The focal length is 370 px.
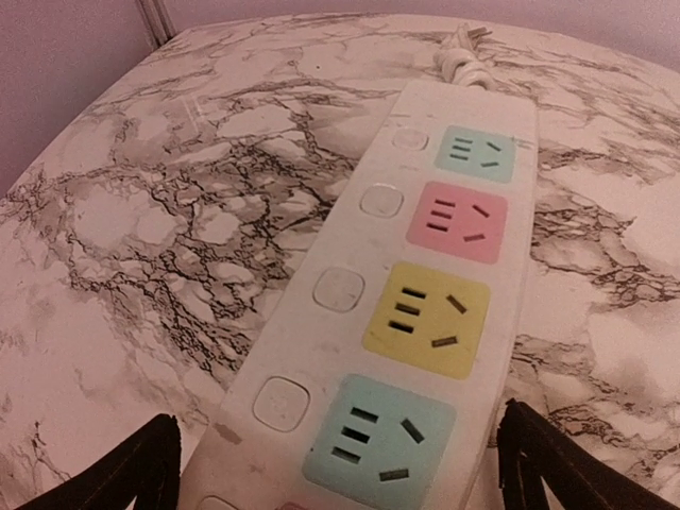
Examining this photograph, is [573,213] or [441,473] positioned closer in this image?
[441,473]

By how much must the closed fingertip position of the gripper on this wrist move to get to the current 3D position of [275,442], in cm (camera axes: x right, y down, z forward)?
(-1.7, 0.2, 0.0)

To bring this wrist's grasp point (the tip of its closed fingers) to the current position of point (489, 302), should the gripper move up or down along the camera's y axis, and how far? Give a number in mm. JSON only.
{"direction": "up", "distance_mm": 36}

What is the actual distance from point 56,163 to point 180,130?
5.79 inches

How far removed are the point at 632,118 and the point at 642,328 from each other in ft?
0.614

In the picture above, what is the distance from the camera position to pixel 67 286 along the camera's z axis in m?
0.180

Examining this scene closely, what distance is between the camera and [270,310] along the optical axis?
154 mm

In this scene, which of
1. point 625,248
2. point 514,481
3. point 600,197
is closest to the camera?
point 514,481

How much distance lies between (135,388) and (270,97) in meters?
0.223

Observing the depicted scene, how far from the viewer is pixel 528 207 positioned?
5.16 inches

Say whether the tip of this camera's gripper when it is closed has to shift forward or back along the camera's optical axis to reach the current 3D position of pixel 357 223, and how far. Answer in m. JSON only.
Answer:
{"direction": "forward", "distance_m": 0.045}

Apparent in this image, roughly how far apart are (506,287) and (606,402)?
0.067 m

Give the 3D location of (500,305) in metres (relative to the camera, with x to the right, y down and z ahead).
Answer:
(0.055, 0.017, 0.109)

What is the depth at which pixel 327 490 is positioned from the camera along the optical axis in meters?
0.083

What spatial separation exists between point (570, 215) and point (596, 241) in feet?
0.066

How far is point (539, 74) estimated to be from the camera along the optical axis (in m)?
0.246

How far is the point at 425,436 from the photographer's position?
8.8 centimetres

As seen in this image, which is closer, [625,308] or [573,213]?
[625,308]

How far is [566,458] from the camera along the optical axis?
0.200 feet

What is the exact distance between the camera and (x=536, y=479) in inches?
2.99

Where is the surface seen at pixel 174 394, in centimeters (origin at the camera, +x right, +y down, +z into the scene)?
(-6.5, 5.9, 13.6)

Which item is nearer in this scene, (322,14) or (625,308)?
(625,308)

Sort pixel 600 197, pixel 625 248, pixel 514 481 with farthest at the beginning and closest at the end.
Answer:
pixel 600 197, pixel 625 248, pixel 514 481

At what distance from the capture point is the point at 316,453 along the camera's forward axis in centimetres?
9.0

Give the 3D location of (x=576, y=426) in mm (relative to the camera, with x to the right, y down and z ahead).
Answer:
(91, 64, 104)

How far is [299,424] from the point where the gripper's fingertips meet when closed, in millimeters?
11

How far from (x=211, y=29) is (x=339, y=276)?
0.463 m
